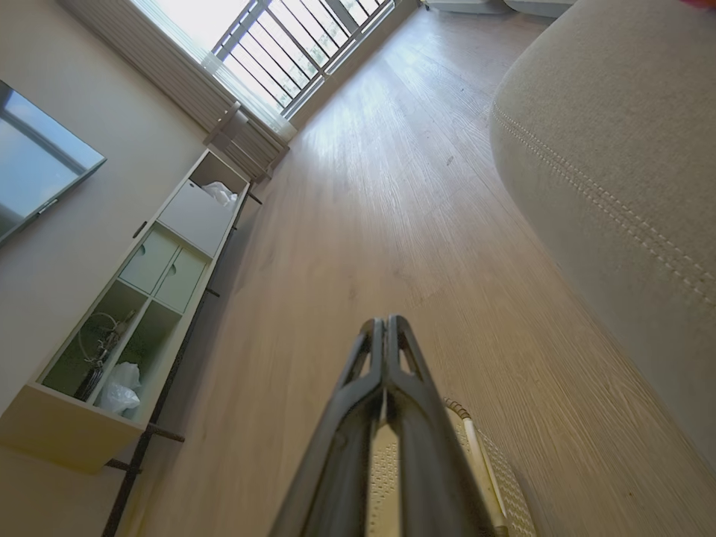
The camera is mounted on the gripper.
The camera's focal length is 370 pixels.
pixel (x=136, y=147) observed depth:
260cm
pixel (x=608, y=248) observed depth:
23cm
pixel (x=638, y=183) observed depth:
20cm
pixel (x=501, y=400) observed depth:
57cm
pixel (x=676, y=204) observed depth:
18cm
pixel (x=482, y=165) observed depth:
99cm
